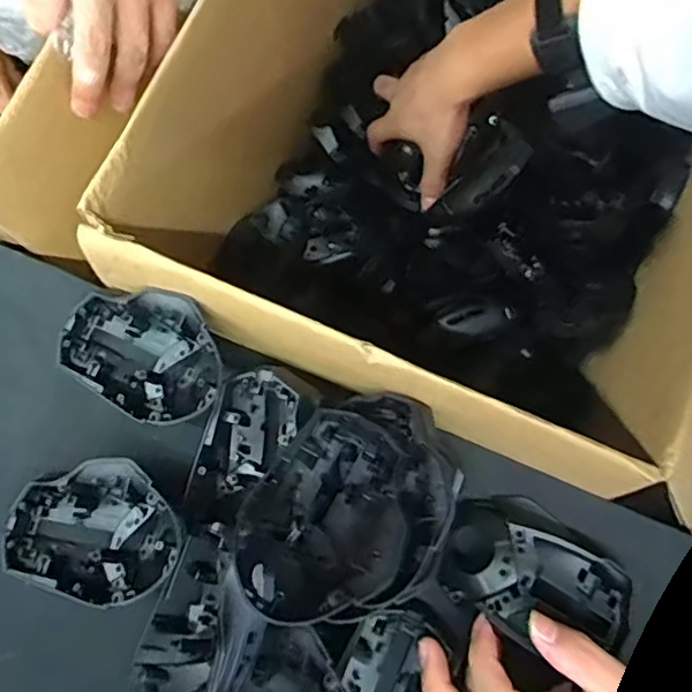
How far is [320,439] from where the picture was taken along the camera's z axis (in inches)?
14.08

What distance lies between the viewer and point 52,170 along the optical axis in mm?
448

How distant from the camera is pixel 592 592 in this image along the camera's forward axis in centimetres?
36.3

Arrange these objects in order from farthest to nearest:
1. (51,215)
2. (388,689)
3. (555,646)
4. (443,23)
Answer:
(443,23)
(51,215)
(388,689)
(555,646)

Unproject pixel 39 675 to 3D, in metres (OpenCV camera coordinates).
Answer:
(-0.172, 0.185, 0.370)

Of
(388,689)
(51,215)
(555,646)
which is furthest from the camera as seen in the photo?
(51,215)

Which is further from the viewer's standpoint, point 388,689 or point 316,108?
point 316,108

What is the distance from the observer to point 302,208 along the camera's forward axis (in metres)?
0.644

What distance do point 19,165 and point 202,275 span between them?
0.164 m

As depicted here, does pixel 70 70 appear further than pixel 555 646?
Yes

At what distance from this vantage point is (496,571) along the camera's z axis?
0.357 metres

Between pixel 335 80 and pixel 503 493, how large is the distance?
0.449m

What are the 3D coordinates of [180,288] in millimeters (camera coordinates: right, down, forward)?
(-97, -34, 387)

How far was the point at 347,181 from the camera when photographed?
66.9 centimetres

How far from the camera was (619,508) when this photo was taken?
0.402 metres

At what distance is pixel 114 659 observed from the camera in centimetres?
36.7

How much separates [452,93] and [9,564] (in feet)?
1.413

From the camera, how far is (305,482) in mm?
352

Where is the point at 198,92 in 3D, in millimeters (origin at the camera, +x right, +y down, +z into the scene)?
(-103, -178, 463)

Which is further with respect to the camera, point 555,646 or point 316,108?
point 316,108

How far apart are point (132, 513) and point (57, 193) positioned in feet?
0.741

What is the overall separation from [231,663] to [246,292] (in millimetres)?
190

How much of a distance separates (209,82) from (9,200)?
15.8cm
